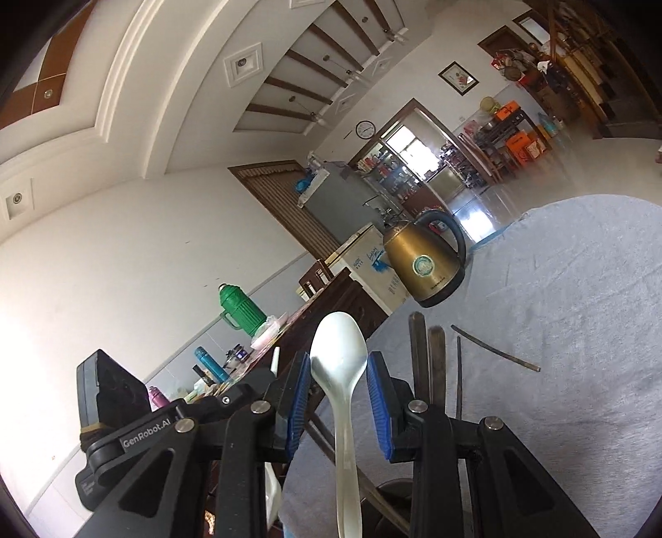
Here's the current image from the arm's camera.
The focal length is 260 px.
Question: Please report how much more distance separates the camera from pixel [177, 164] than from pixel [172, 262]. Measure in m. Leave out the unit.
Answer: 0.40

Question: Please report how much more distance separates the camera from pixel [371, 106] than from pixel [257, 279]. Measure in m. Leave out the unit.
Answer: 1.56

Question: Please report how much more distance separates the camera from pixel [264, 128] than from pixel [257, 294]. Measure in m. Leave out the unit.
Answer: 0.74

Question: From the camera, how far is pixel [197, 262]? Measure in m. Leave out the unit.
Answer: 1.78

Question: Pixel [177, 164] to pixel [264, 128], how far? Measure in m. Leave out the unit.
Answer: 1.32

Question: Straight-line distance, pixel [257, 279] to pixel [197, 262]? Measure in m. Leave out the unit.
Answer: 0.53

